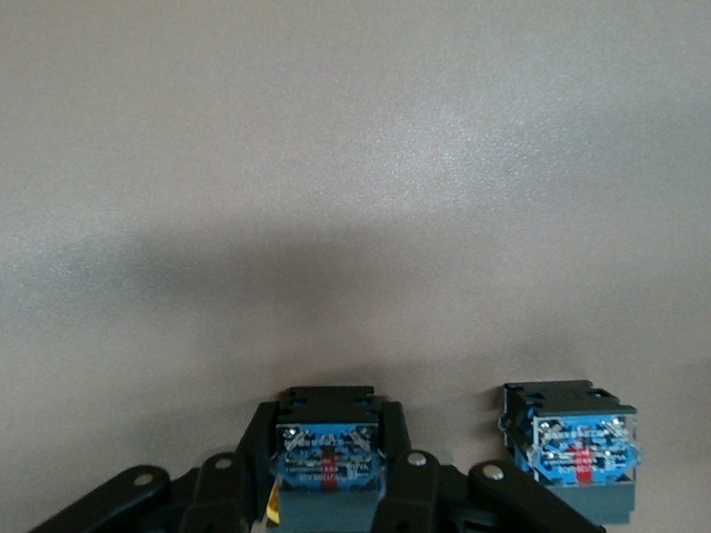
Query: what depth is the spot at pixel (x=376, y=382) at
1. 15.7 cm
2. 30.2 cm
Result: 1
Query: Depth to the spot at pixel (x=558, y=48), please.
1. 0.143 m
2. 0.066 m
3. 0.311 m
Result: 1
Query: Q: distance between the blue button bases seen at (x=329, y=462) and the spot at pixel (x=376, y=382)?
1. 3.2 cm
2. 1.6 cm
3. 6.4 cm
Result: 1
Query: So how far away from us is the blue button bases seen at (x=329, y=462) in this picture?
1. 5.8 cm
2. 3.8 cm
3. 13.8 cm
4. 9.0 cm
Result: 3
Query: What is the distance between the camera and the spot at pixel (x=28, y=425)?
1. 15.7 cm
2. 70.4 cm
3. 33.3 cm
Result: 1
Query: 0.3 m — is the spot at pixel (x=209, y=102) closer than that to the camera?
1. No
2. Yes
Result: 2
